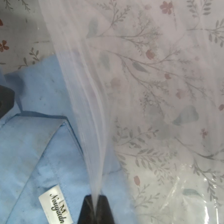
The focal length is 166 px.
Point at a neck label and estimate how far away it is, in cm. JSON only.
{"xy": [56, 209], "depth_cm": 15.4}
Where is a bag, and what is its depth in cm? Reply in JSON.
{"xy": [193, 94], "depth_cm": 19.9}
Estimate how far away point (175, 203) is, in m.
0.184
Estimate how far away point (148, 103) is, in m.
0.192
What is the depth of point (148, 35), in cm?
20.0
